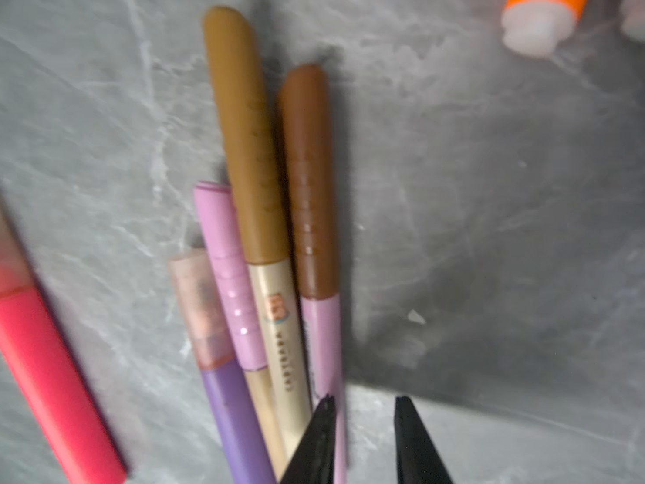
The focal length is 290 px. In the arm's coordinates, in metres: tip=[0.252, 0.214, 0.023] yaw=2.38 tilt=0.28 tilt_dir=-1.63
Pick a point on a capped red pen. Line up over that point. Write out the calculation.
Capped red pen: pixel (46, 367)
Going straight down, the gripper lands at: (365, 382)
Gap right in the picture ≈ -0.126 m
Gap up in the picture ≈ 0.000 m
Picture right, in the arm's axes = (cos(yaw), sin(yaw)) = (cos(2.38), sin(2.38)) = (-0.724, 0.690)
Picture up, in the arm's axes = (-sin(yaw), cos(yaw)) = (-0.690, -0.724)
Move = gap right · picture right + gap up · picture up = -0.126 · (-0.724, 0.690) + 0.000 · (-0.690, -0.724) = (0.091, -0.087) m
Target = tip + move = (0.252, 0.214) + (0.091, -0.087) = (0.343, 0.127) m
Distance to move = √(0.091² + (-0.087)²) = 0.126 m
Lined up before the move (within 0.02 m)? 0.126 ≥ 0.02, so no
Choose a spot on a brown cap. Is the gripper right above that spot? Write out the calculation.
Brown cap: pixel (310, 183)
Going straight down, the gripper lands at: (365, 382)
Gap right in the picture ≈ -0.012 m
Gap up in the picture ≈ 0.067 m
Picture right, in the arm's axes = (cos(yaw), sin(yaw)) = (cos(2.38), sin(2.38)) = (-0.724, 0.690)
Picture up, in the arm's axes = (-sin(yaw), cos(yaw)) = (-0.690, -0.724)
Move = gap right · picture right + gap up · picture up = -0.012 · (-0.724, 0.690) + 0.067 · (-0.690, -0.724) = (-0.038, -0.057) m
Target = tip + move = (0.252, 0.214) + (-0.038, -0.057) = (0.214, 0.157) m
Distance to move = √((-0.038)² + (-0.057)²) = 0.069 m
Lined up (within 0.02 m)? 0.069 ≥ 0.02, so no
